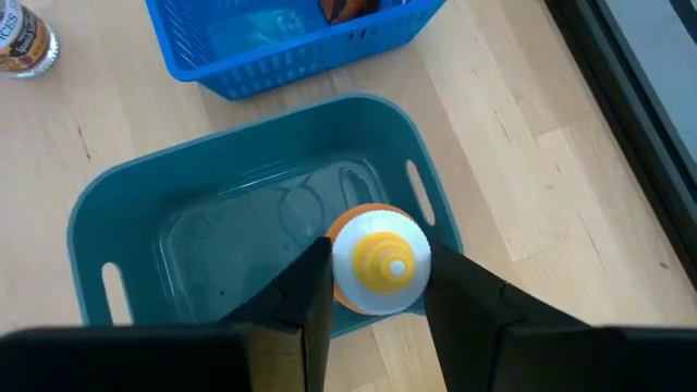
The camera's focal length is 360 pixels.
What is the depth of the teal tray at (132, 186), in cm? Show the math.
Real size ≈ 15.6 cm
Edge pixels: (71, 268), (432, 165)
Size in the image = √((432 - 71)² + (268 - 165)²) = 375 px
Distance = focal length × real size / size in the image = 360 × 15.6 / 375 = 15.0 cm
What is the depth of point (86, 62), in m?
0.220
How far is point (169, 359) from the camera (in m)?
0.034
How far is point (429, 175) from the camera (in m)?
0.159
